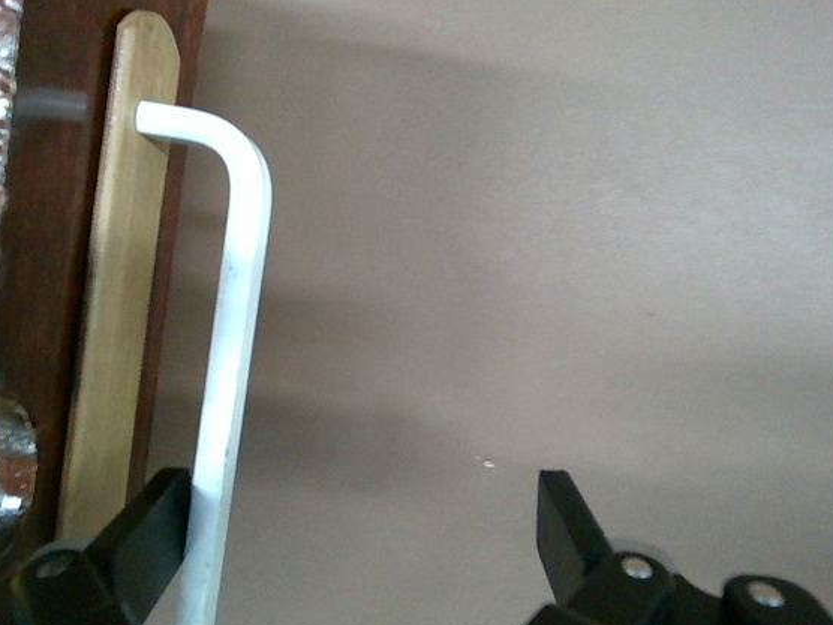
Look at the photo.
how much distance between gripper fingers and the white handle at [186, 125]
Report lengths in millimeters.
110 mm away.
